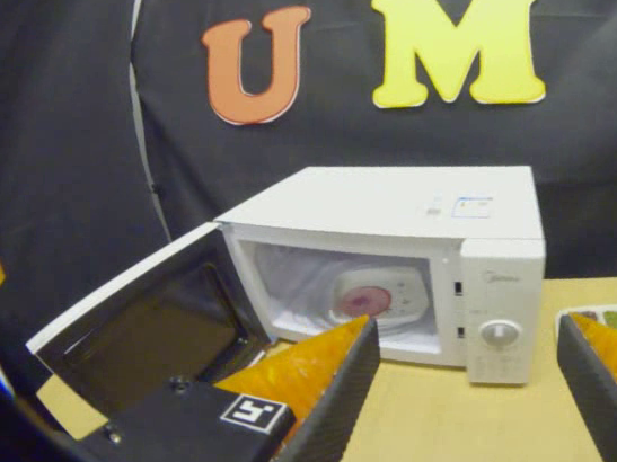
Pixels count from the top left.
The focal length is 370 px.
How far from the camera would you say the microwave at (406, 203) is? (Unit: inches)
~18.6 inches.
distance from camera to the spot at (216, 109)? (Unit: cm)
~92.0 centimeters.
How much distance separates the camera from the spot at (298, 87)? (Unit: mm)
~777 millimeters.
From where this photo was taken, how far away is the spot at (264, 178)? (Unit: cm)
~92.7 centimeters.
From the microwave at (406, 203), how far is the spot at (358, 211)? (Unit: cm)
~6.7 centimeters.
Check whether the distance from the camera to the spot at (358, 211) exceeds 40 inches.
No.
